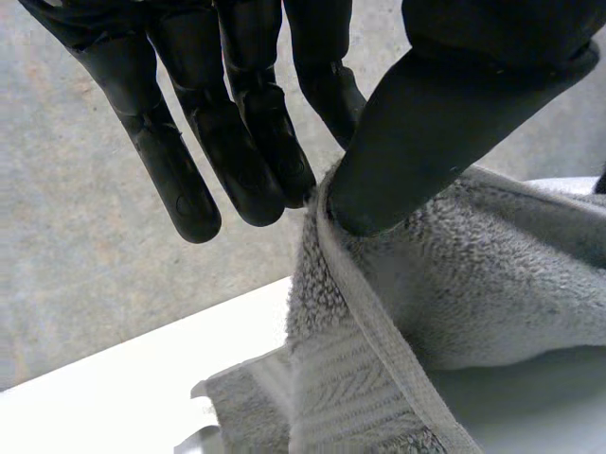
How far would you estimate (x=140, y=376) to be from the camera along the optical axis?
50.7 centimetres

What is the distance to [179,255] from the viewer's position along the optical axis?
651mm

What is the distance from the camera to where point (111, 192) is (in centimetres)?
60.2

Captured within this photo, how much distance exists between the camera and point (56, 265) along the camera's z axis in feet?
1.913

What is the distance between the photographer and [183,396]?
43.9 cm

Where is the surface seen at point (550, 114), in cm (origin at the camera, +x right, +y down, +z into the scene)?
(63.6, -29.8, 95.0)

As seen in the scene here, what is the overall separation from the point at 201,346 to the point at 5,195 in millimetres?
371

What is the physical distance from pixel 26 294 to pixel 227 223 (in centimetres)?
33.1

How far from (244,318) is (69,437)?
0.269 meters

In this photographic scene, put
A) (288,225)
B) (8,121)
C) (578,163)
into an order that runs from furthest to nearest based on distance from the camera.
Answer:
1. (578,163)
2. (288,225)
3. (8,121)

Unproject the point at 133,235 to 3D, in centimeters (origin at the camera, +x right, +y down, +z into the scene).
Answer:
(-28.5, 1.0, 62.1)

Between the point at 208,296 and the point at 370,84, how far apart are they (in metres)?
0.525

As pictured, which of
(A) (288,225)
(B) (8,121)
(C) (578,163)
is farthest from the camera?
(C) (578,163)

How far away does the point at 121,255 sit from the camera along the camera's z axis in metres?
0.617

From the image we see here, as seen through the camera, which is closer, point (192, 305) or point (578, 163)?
point (192, 305)

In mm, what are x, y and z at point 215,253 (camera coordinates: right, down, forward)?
(-160, 43, 674)

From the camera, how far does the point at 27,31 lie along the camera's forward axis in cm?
54.2

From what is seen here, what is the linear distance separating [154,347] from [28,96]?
1.393 feet

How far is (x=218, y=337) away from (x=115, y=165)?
32.3 cm

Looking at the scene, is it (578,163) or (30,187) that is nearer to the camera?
(30,187)

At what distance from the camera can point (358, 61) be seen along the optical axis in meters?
0.738

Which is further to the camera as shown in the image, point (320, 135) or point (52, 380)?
point (320, 135)

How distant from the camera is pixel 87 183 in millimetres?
588
